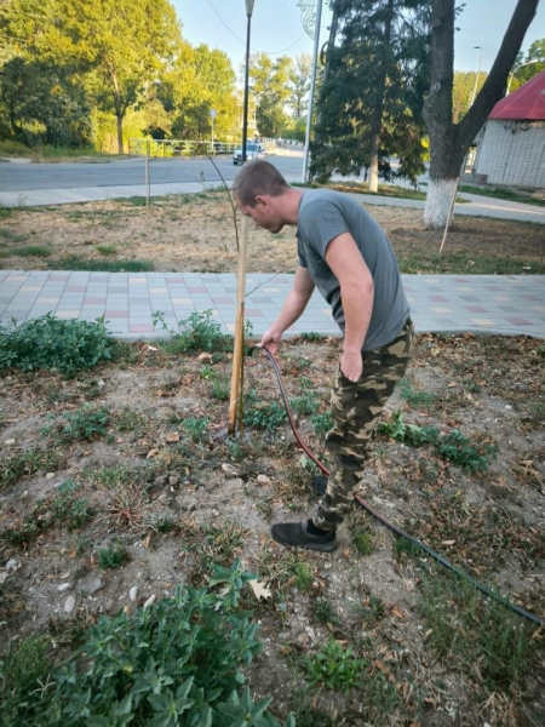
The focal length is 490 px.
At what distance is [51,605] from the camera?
2.02 m

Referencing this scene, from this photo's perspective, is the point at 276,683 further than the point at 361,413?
No

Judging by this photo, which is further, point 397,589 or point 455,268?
point 455,268

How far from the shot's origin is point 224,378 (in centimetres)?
388

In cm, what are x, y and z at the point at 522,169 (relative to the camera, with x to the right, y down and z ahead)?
(1242, -965, 2411)

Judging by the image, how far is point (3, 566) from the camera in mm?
2166

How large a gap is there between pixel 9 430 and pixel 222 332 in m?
2.12

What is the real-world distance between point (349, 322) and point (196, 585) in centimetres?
133

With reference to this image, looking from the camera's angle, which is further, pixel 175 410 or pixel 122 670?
pixel 175 410

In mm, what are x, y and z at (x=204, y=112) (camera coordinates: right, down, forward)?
(-4515, -16583, 32031)

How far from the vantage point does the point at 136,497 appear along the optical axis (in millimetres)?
2586

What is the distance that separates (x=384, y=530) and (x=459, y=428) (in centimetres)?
130

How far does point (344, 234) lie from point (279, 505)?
5.15ft

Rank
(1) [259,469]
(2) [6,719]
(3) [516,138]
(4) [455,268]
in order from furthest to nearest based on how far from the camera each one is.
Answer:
(3) [516,138] > (4) [455,268] > (1) [259,469] > (2) [6,719]

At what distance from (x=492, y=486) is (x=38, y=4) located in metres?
34.9

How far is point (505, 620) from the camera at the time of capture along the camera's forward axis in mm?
2010

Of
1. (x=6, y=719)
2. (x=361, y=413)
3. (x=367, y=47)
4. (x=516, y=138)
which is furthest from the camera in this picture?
(x=516, y=138)

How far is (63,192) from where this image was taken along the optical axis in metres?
13.2

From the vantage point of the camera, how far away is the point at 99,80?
2959 cm

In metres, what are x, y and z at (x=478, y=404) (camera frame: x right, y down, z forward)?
(1.64, 0.32, 3.85)

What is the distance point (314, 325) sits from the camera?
5.11 metres

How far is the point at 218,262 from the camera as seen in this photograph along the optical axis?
291 inches

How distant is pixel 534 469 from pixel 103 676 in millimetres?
2745
